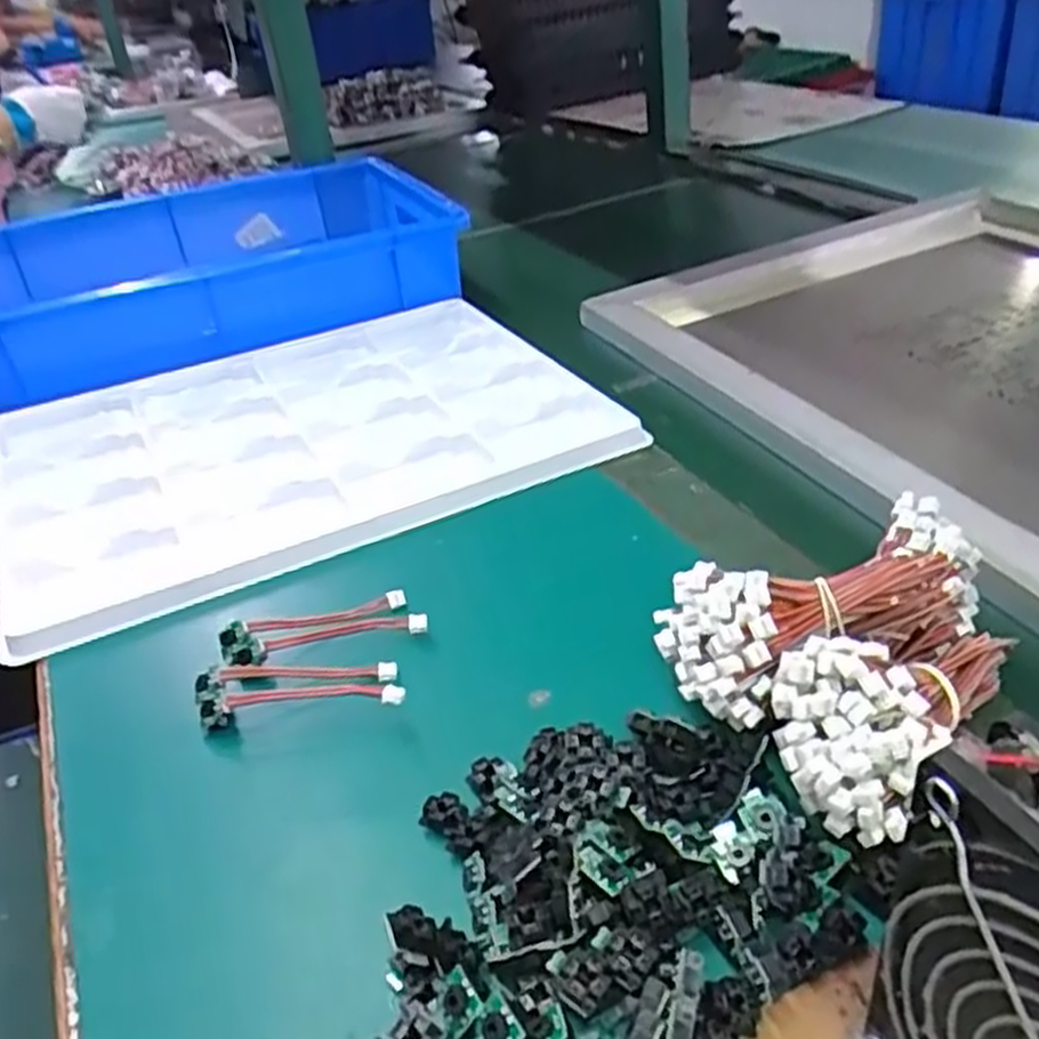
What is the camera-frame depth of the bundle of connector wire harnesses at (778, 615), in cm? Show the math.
Edges: (674, 675), (971, 545)
Actual size parallel to the image plane ≈ 12.9 cm
Size in the image = √((971 − 674)² + (675 − 545)²) = 324 px
Focal length ≈ 920 px
Distance from the camera = focal length × actual size / size in the image = 920 × 12.9 / 324 = 36.6 cm
